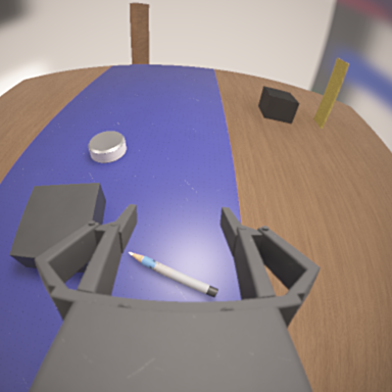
Q: Which is closer to where the photo was taken from, point x=251, y=168 or the can located at x=107, y=147? Reply in plain English.
A: The can located at x=107, y=147, it seems.
Q: The box located at x=55, y=217 is how far from the camera (cm)? Reply in plain English.
A: 26.0 centimetres or so.
Q: I'm trying to figure out how much farther back point x=204, y=103 is than point x=21, y=279. Any idea (cm)? Reply in plain English.
A: Point x=204, y=103 sits 41.7 centimetres further back.
Q: What is the true 3D distance from the marker located at x=176, y=276 to the box located at x=55, y=217 (cm)? Reply in plain English.
A: My estimate is 20.2 centimetres.
Q: What depth would a depth sensor at the camera report for the marker located at x=176, y=276 (cm)? Reply in plain English.
A: It's about 27.2 centimetres away.
Q: Can you tell how far point x=65, y=174 is from the camera (cm)? Reply in plain English.
A: Maybe 38.3 centimetres.
Q: Distance between point x=204, y=103 and the can located at x=107, y=147 please
Answer in cm. Reply in plain English.
A: It's about 39.1 centimetres.
Q: What distance separates point x=215, y=184 from the camera (cm)? Reply in plain English.
A: Roughly 41.2 centimetres from the viewpoint.
